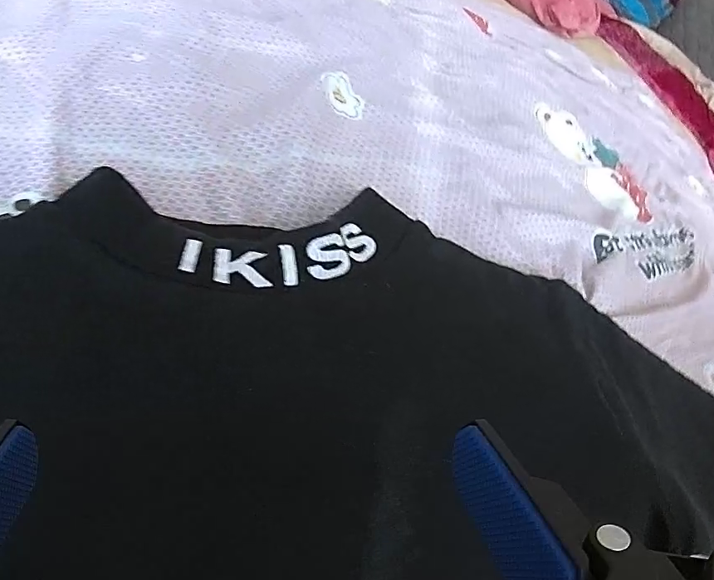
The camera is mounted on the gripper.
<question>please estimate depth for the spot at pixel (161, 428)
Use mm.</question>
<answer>I'd say 147 mm.</answer>
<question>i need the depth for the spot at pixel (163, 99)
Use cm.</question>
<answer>24.4 cm.</answer>
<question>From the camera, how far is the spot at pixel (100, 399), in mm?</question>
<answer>Its depth is about 142 mm.</answer>
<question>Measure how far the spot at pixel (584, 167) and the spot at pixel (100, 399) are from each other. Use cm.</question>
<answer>About 43.9 cm, straight-line.</answer>
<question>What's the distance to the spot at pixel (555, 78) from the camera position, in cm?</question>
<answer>Somewhere near 55.7 cm.</answer>
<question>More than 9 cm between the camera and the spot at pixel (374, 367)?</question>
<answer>yes</answer>
